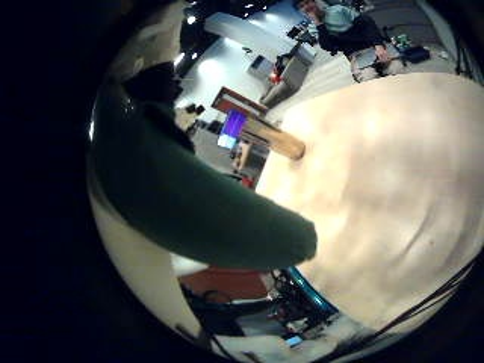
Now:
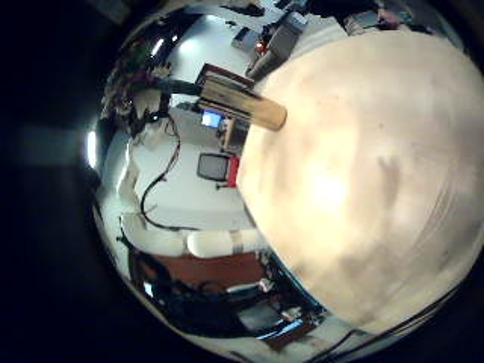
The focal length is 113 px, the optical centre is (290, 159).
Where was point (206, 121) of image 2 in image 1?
[222, 142]
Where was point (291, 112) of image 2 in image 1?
[309, 146]
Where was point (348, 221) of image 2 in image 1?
[353, 226]
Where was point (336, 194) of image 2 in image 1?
[344, 207]
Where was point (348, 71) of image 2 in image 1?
[353, 117]
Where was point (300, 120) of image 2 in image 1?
[316, 153]
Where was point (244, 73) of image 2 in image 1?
[258, 100]
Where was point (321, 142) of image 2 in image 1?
[333, 171]
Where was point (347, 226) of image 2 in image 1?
[352, 229]
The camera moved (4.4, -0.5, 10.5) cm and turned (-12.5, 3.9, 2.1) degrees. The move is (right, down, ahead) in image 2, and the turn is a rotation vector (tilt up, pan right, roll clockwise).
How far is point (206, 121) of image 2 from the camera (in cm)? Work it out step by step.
In image 1: (222, 142)
Lens distortion: too large to triangulate
Estimated depth ≈ 170.5 cm
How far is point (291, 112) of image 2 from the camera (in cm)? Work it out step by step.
In image 1: (309, 146)
Lens distortion: small
Without the rotation = (309, 146) rotated by (12.5, -3.9, -2.1) degrees = (301, 120)
Shift in x = 301 - 291 = 10 px
Pixels from centre = 301 - 290 = 11 px
Depth = (focal length · move right - pixels from centre · move ahead) / shift = (113 · 4.4 - 11 · 10.5) / 10 = (497.2 - 115.5) / 10 = 381.7 / 10 = 38.2 cm
